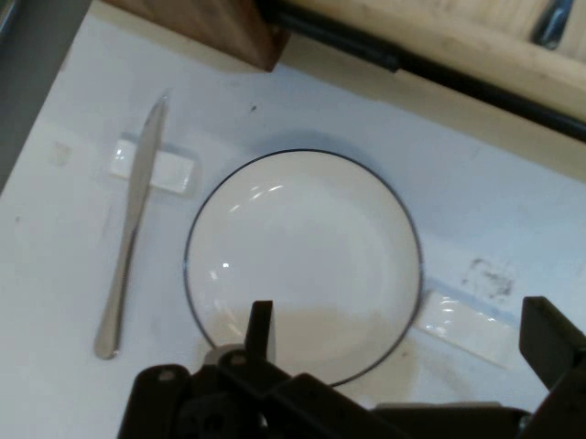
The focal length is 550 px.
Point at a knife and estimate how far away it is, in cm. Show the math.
Pixel: (132, 228)
Endpoints: (103, 358), (156, 101)
Apparent span = √((156 − 103)² + (358 − 101)²) = 262 px
Actual span ≈ 22.5 cm
Depth = focal length × actual span / apparent span = 550 × 22.5 / 262 = 47.2 cm
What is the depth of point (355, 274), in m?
0.436
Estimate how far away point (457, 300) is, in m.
0.423
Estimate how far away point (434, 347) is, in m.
0.421
